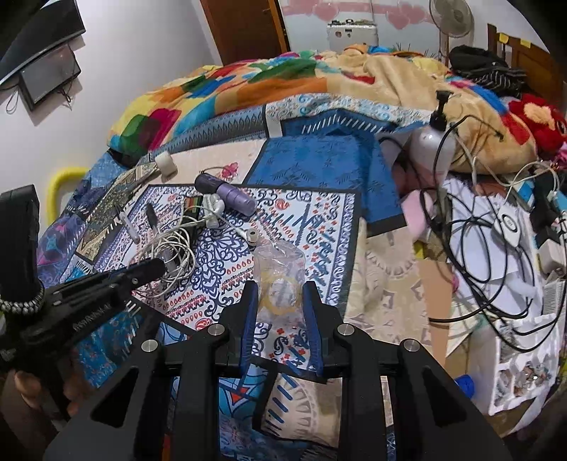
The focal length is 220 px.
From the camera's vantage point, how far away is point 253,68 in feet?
2.068

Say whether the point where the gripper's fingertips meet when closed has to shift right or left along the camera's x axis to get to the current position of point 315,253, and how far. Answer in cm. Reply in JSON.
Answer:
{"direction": "right", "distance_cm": 3.1}

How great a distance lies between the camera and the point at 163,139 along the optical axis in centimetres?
50.5

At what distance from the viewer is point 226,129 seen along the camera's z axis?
1.281ft

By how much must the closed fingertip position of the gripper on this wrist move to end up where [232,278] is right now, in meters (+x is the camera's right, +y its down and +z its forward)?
(-0.039, 0.001, 0.053)

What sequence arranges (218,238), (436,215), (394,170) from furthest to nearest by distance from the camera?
(394,170), (436,215), (218,238)

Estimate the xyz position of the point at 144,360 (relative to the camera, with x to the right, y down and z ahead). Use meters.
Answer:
(-0.043, 0.041, 0.053)

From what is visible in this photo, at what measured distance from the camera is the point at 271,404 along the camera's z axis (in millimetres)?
117

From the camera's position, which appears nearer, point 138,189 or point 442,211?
point 442,211

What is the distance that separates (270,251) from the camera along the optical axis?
5.28 inches

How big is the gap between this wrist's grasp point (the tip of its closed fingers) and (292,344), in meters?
0.043

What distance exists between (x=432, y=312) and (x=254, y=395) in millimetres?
190

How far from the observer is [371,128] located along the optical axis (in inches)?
11.12

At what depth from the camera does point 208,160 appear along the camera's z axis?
0.996 ft

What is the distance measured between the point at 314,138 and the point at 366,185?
0.362 ft

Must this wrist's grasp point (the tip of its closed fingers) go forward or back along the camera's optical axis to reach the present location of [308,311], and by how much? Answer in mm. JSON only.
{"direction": "back", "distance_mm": 32}

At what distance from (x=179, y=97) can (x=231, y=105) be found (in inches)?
14.56

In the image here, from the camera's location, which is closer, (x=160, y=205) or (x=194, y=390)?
(x=194, y=390)

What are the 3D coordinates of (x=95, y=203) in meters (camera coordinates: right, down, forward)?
(-0.411, -0.070, 0.367)

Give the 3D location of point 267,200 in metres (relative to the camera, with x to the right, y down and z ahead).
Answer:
(-0.010, -0.036, 0.226)

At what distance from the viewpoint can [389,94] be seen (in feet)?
1.014

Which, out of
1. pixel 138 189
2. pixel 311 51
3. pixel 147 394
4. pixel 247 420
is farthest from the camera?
pixel 311 51

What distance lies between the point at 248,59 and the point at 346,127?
8.458 feet

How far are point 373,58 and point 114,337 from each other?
2.464ft

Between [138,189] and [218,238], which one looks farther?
[138,189]

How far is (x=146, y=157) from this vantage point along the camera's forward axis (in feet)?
1.778
